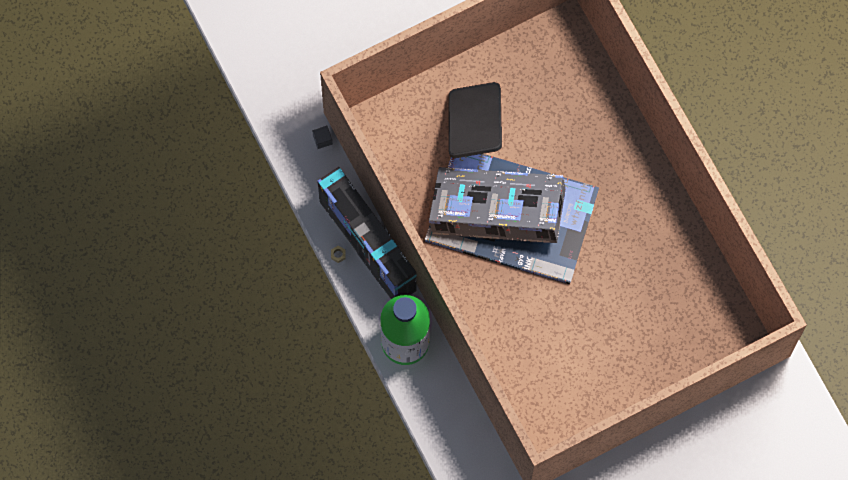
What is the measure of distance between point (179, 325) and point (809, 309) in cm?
105.0

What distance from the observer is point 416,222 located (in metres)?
4.038

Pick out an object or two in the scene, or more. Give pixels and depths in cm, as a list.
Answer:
- bottle [405, 330]: 385.1 cm
- phone [475, 120]: 401.8 cm

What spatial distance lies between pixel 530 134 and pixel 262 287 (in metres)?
0.987

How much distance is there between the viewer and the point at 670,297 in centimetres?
401.0

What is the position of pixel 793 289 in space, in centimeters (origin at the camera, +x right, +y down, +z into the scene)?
(61.7, 8.3, 494.3)

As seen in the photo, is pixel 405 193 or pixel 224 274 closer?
pixel 405 193

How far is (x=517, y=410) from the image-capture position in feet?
13.010

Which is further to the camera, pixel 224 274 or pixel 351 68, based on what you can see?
pixel 224 274

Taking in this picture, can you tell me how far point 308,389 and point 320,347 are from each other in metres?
0.074

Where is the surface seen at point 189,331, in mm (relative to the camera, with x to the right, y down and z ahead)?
(-390, 152, 4919)

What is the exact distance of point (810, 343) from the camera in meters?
4.917

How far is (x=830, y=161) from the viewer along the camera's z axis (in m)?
5.005

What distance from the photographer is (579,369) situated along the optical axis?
398.2cm

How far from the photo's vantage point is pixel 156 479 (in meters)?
4.849

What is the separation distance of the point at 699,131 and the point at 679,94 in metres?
0.074

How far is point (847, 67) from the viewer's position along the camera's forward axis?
16.576 feet
